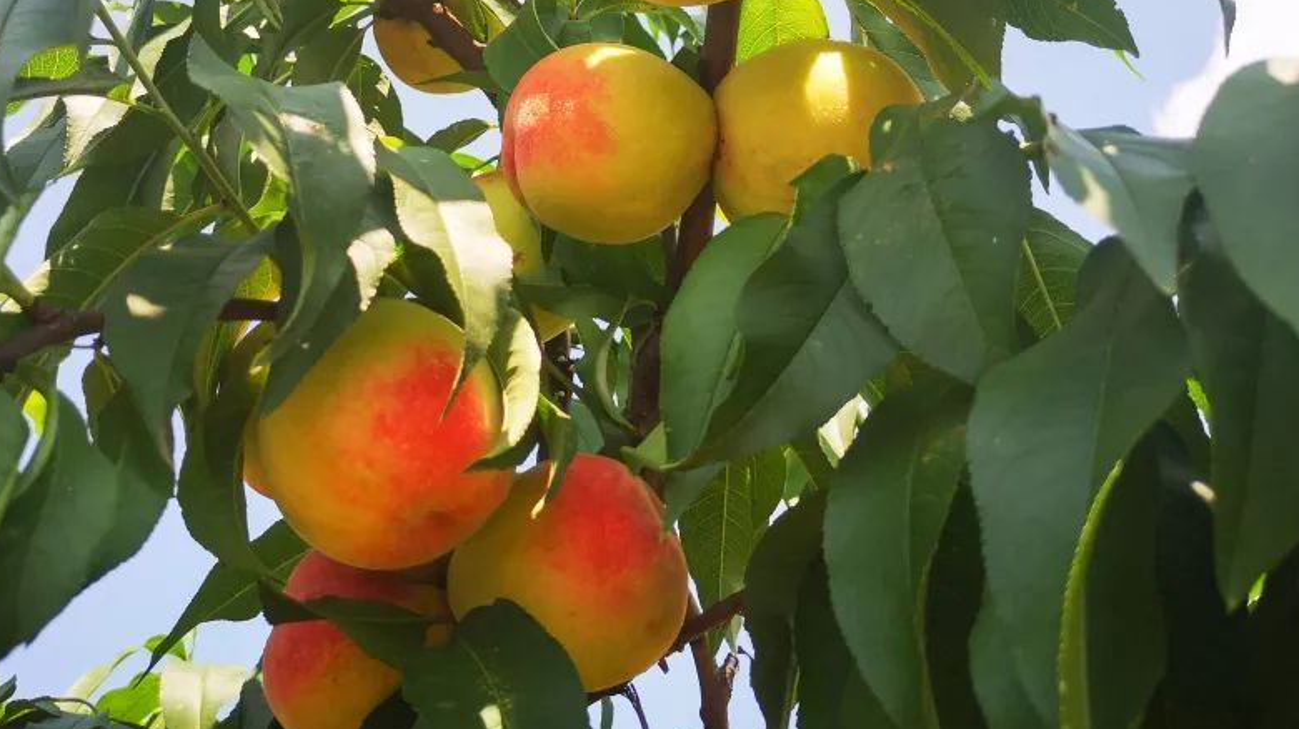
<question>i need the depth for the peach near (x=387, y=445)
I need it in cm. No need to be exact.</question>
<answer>64 cm.</answer>
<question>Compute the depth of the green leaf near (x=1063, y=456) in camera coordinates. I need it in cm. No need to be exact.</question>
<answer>50 cm.</answer>
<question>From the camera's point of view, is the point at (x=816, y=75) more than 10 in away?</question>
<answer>Yes.</answer>
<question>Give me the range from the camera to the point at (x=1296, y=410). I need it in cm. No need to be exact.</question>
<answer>50 cm.</answer>
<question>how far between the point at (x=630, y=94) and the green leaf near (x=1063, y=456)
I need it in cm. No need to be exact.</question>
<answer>25 cm.</answer>
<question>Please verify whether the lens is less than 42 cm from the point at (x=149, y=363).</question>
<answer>No.</answer>
